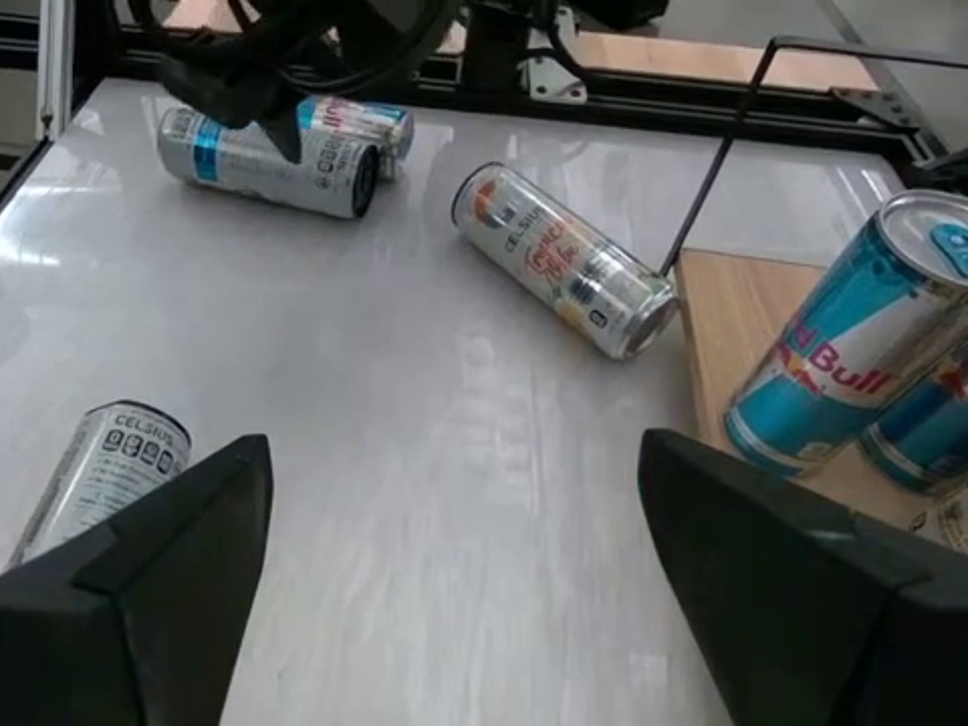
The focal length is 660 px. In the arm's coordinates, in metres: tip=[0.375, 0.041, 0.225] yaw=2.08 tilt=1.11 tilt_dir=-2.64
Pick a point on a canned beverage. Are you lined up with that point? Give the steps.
Canned beverage: pixel (603, 291)
Spot straight below the gripper: below the picture
Error right in the picture ≈ 0.119 m
Error up in the picture ≈ 0.232 m
Picture right, in the arm's axes = (cos(yaw), sin(yaw)) = (cos(2.08), sin(2.08)) = (-0.487, 0.873)
Picture up, in the arm's axes = (-sin(yaw), cos(yaw)) = (-0.873, -0.487)
Move = error right × picture right + error up × picture up = 0.119 × (-0.487, 0.873) + 0.232 × (-0.873, -0.487) = (-0.260, -0.009) m
Target = tip + move = (0.375, 0.041) + (-0.260, -0.009) = (0.115, 0.032) m
Distance to move = √((-0.260)² + (-0.009)²) = 0.260 m
Lined up (within 0.02 m)? 0.260 ≥ 0.02, so no
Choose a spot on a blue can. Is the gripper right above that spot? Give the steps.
Blue can: pixel (966, 414)
Spot straight below the gripper: below the picture
Error right in the picture ≈ 0.235 m
Error up in the picture ≈ 0.108 m
Picture right, in the arm's axes = (cos(yaw), sin(yaw)) = (cos(2.08), sin(2.08)) = (-0.487, 0.873)
Picture up, in the arm's axes = (-sin(yaw), cos(yaw)) = (-0.873, -0.487)
Move = error right × picture right + error up × picture up = 0.235 × (-0.487, 0.873) + 0.108 × (-0.873, -0.487) = (-0.209, 0.153) m
Target = tip + move = (0.375, 0.041) + (-0.209, 0.153) = (0.166, 0.194) m
Distance to move = √((-0.209)² + 0.153²) = 0.259 m
Lined up (within 0.02 m)? 0.259 ≥ 0.02, so no
